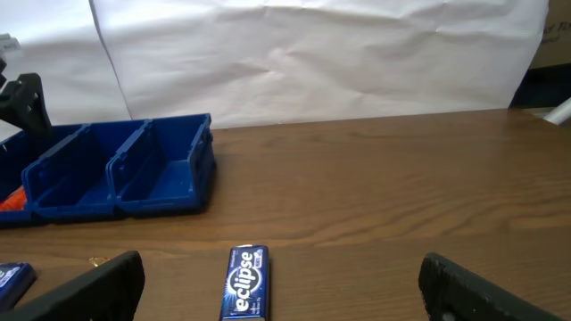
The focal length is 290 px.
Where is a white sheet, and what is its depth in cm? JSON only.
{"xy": [311, 53], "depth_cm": 53.7}
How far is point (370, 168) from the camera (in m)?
0.454
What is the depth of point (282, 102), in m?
0.588
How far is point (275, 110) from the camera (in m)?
0.596
